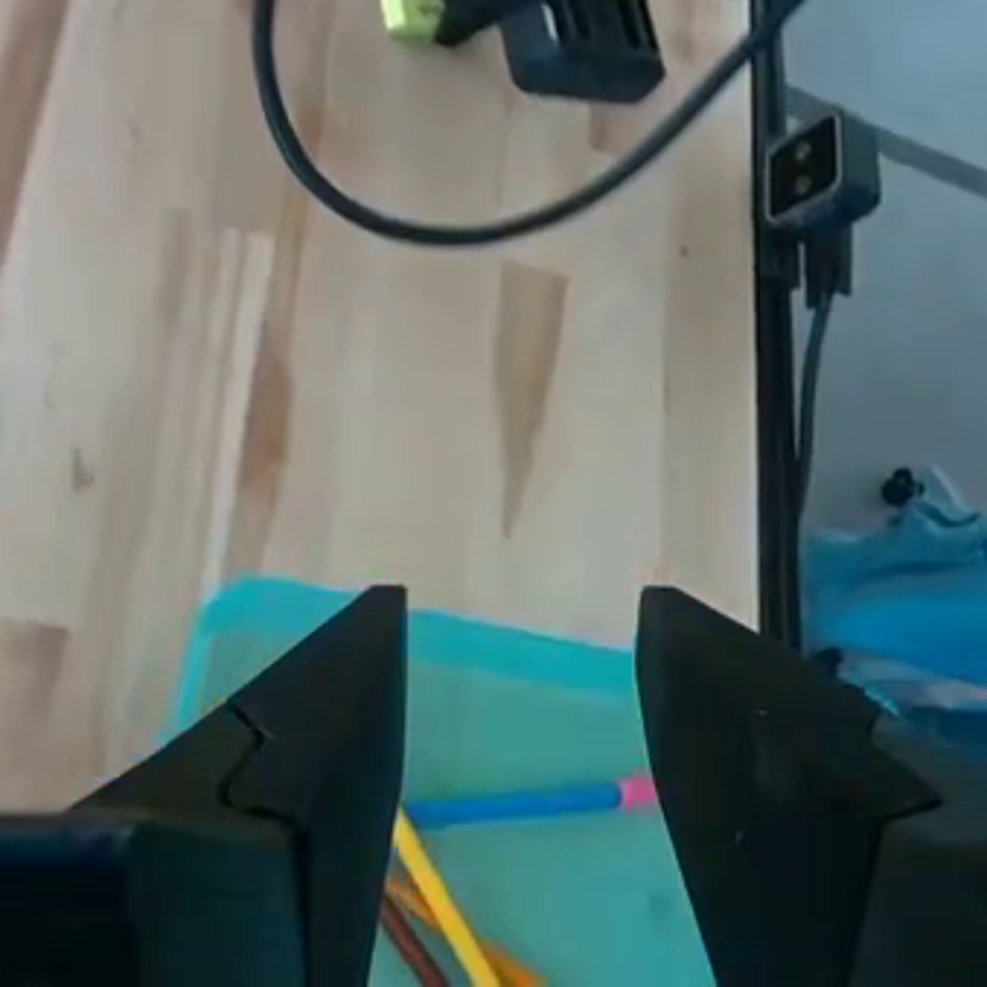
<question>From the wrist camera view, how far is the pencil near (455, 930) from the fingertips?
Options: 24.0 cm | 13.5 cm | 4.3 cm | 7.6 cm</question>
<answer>24.0 cm</answer>
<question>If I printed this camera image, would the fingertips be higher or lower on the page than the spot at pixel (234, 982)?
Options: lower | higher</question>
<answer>higher</answer>
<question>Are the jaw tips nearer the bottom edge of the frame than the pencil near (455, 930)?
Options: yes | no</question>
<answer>no</answer>
